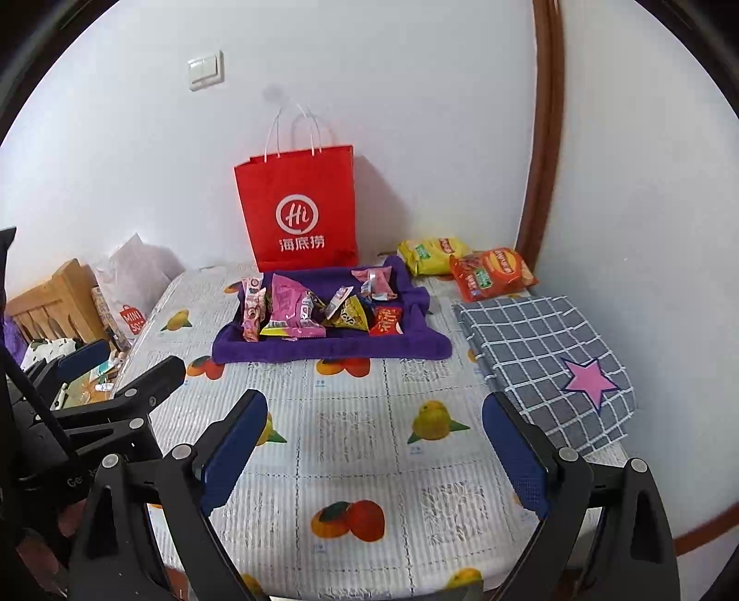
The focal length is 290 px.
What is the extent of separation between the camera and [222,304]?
557mm

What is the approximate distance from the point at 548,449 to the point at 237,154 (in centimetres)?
70.8

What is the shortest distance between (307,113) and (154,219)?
0.49m

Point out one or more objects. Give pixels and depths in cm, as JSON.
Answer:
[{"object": "large pink bag", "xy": [291, 308], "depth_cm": 42.8}, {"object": "red paper bag", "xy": [298, 208], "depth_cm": 50.9}, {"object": "yellow chip bag", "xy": [427, 254], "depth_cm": 60.4}, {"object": "orange chip bag", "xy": [491, 273], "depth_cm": 55.2}, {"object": "purple towel", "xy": [333, 349], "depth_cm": 43.3}, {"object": "pink star", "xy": [591, 381], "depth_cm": 35.2}]

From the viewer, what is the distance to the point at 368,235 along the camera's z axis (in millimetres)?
692

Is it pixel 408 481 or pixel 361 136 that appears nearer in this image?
pixel 408 481

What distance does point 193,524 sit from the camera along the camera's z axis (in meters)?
0.04

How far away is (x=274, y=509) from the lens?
0.864 feet

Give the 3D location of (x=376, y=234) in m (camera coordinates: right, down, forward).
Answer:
(0.005, -0.203, 0.694)

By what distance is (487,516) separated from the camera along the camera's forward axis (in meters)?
0.25

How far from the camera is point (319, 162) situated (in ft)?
1.50

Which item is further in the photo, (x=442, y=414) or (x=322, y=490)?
(x=442, y=414)

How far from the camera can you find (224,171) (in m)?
0.54

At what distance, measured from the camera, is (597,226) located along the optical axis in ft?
1.49

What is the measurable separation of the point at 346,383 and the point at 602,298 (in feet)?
1.84

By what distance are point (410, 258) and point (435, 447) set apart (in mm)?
406

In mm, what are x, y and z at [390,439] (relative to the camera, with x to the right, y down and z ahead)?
(20, 160, 340)
